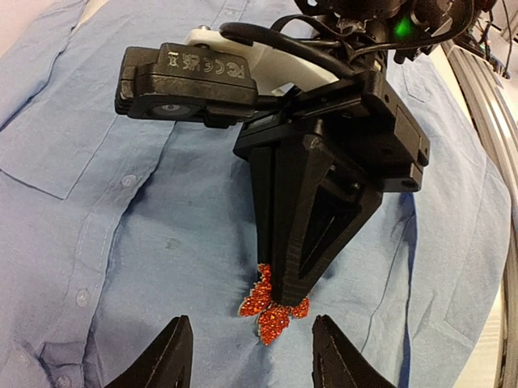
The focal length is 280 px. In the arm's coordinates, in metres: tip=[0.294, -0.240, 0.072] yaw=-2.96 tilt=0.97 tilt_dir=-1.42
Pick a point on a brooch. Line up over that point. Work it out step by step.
Brooch: at (273, 311)
Spot straight below the gripper: (246, 332)
Error right in the image: about 0.014 m
Error up in the image: about 0.011 m
Image right, in the arm's axes = (cos(yaw), sin(yaw)) = (cos(-2.96), sin(-2.96)) = (-0.984, -0.181)
Image up, in the arm's axes = (-sin(yaw), cos(yaw)) = (0.181, -0.984)
Move = error right * image right + error up * image up = 0.014 * (-0.984, -0.181) + 0.011 * (0.181, -0.984) = (-0.012, -0.013) m
New position = tip + move = (0.294, -0.240) + (-0.012, -0.013) = (0.282, -0.253) m
Length of the move = sqrt((-0.012)^2 + (-0.013)^2) = 0.018 m
Lined up before the move (within 0.02 m)? 0.018 < 0.02, so yes
